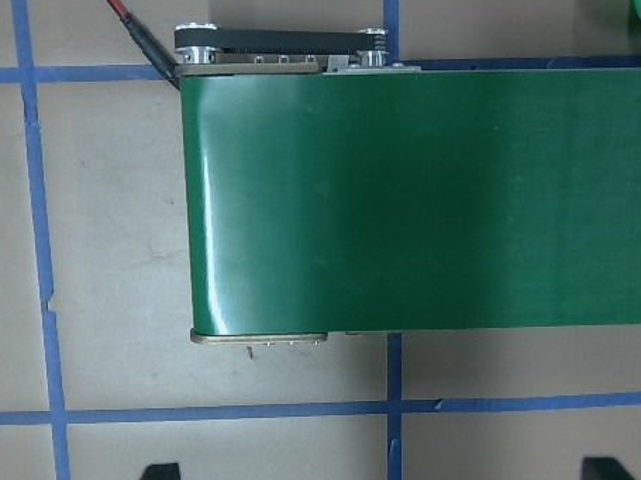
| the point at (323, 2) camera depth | 42.3 centimetres. |
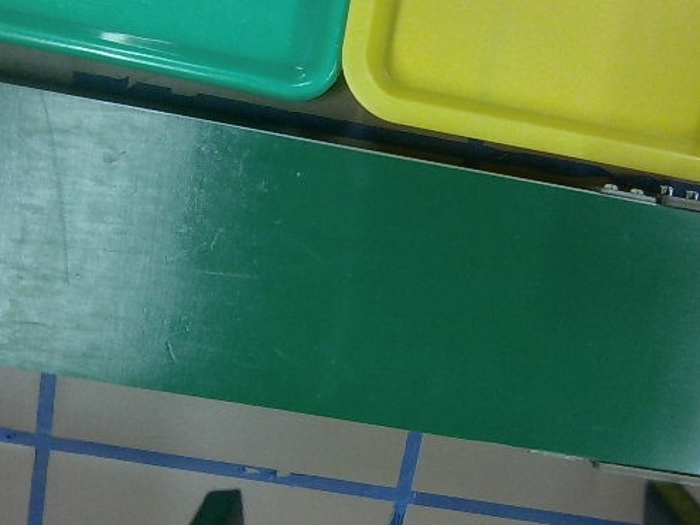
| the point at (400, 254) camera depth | 35.7 centimetres. |
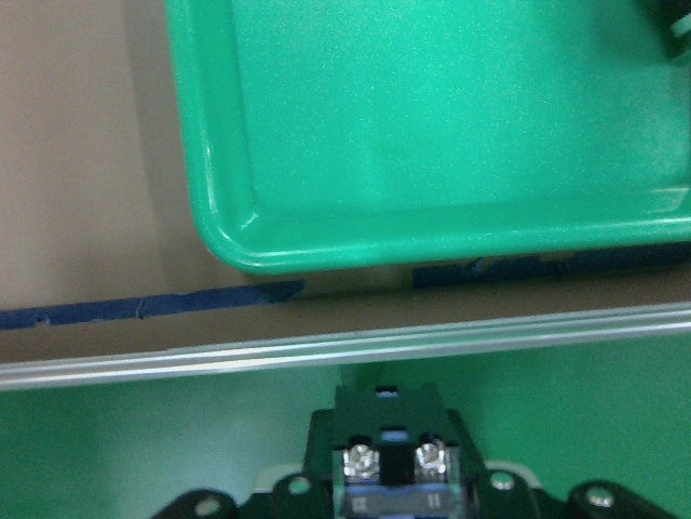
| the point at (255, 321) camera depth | 21.7 centimetres. |
